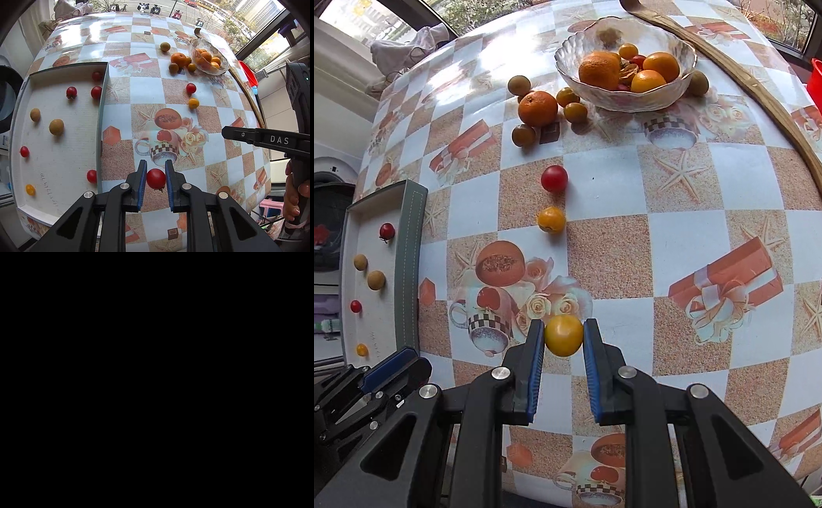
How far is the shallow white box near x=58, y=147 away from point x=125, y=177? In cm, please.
Somewhere around 12.8cm.

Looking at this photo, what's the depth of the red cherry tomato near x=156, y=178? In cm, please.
That's 11.0cm.

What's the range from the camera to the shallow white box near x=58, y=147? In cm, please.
Somewhere near 15.1cm.

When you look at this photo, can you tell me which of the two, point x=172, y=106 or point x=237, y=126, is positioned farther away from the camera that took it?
Point x=237, y=126 is farther.

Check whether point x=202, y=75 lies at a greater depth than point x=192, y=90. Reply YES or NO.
YES.

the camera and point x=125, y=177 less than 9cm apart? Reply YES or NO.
NO.

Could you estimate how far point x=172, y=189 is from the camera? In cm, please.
About 7.8cm.

